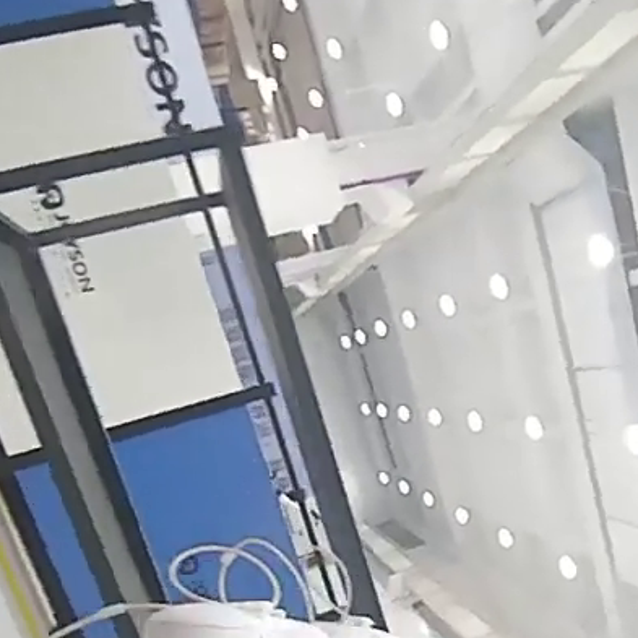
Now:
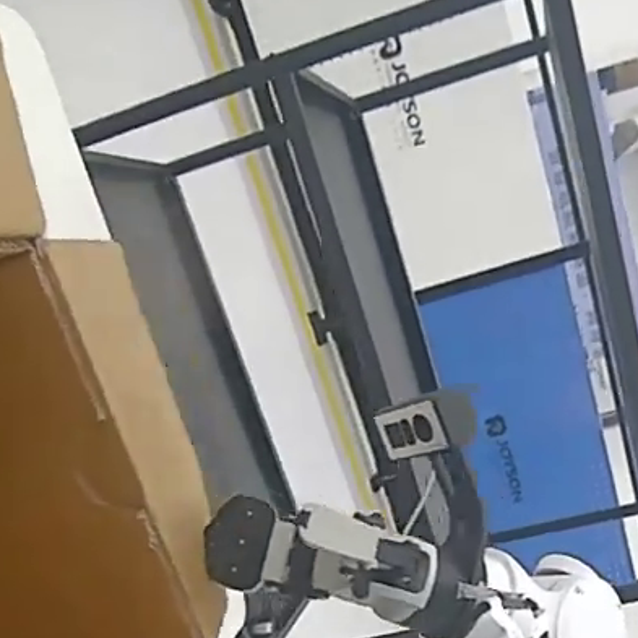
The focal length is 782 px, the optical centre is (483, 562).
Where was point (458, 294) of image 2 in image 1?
[147, 433]
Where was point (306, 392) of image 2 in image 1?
out of view
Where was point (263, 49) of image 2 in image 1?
out of view
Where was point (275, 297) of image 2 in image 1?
out of view
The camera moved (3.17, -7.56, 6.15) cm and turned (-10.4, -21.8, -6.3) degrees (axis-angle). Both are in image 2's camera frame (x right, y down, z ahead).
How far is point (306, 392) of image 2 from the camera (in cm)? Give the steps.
In image 1: out of view, so can't triangulate
Depth ≈ 303.0 cm
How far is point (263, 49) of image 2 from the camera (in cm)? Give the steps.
In image 1: out of view, so can't triangulate
Depth ≈ 270.0 cm
